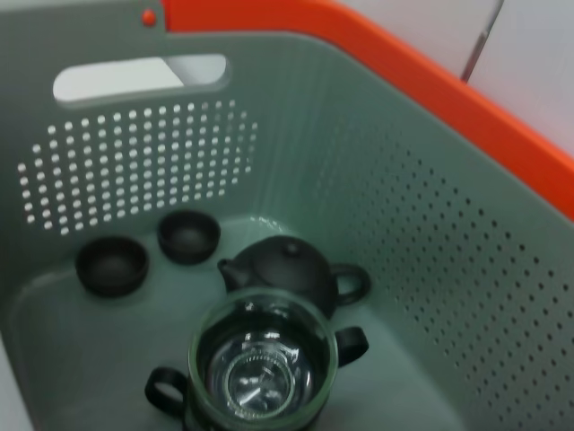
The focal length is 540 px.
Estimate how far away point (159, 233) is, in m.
0.41
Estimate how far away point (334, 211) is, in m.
0.43
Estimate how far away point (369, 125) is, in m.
0.38
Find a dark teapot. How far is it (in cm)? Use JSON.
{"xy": [285, 262], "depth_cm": 37.8}
